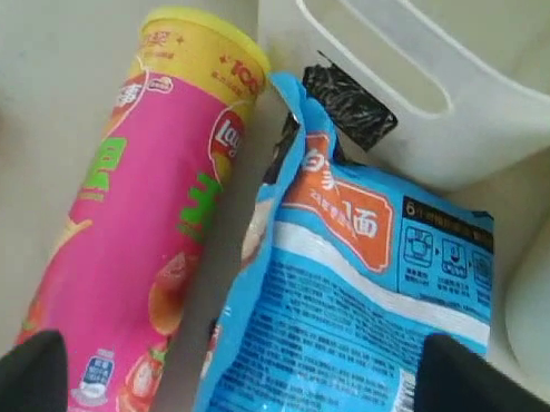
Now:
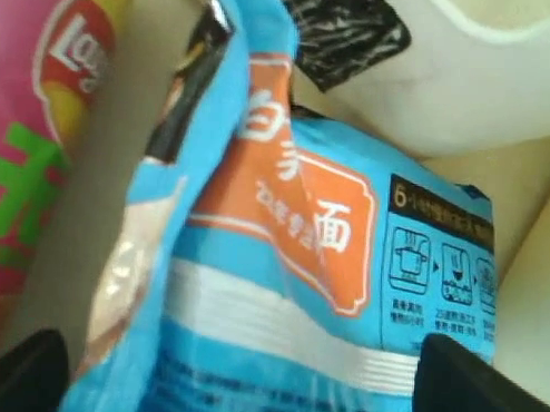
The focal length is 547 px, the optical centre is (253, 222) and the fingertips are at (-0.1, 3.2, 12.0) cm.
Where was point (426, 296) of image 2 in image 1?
[431, 269]
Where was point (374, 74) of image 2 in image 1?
[387, 139]
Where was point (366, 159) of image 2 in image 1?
[386, 187]
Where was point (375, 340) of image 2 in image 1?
[394, 287]
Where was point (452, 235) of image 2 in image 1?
[451, 235]
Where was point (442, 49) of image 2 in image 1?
[411, 124]
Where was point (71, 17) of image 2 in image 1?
[224, 120]
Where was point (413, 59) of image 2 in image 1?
[401, 130]
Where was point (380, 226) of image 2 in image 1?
[397, 225]
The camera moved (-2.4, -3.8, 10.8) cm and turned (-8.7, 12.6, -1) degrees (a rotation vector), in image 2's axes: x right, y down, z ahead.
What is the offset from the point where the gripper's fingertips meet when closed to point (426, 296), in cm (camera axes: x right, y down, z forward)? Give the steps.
Same point in image 1: (431, 269)
Lens distortion: small
Corrected for the turn = (431, 269) rotated by (8.7, -12.6, 1) degrees = (304, 187)
Parallax in x = 304 - 426 = -122 px
Pixels from centre = 304 - 253 = 51 px
Depth = (focal length * move right - pixels from centre * move ahead) / parallax = (547 * (-2.4) - 51 * 10.8) / (-122) = (-1312.8 - 550.8) / (-122) = -1863.6 / (-122) = 15.3 cm
Right of the camera = (x - centre x) * depth / focal length = (426 - 253) * 15.3 / 547 = 4.8 cm
Down from the camera = (y - centre y) * depth / focal length = (296 - 222) * 15.3 / 547 = 2.1 cm
From the fingertips = (right, down, depth) - fingertips = (4.8, 2.1, 15.3) - (-0.1, 3.2, 12.0) = (4.9, -1.1, 3.3) cm
Would closing now pinch that exact spot? no
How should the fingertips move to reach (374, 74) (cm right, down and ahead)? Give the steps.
Same point in image 1: (387, 139)
Lens distortion: small
Corrected for the turn = (387, 139) rotated by (8.7, -12.6, 1) degrees = (268, 56)
Parallax in x = 268 - 374 = -106 px
Pixels from centre = 268 - 253 = 15 px
Depth = (focal length * move right - pixels from centre * move ahead) / parallax = (547 * (-2.4) - 15 * 10.8) / (-106) = (-1312.8 - 162) / (-106) = -1474.8 / (-106) = 13.9 cm
Right of the camera = (x - centre x) * depth / focal length = (374 - 253) * 13.9 / 547 = 3.1 cm
Down from the camera = (y - centre y) * depth / focal length = (74 - 222) * 13.9 / 547 = -3.8 cm
From the fingertips = (right, down, depth) - fingertips = (3.1, -3.8, 13.9) - (-0.1, 3.2, 12.0) = (3.2, -7.0, 1.9) cm
Would closing now pinch that exact spot? no
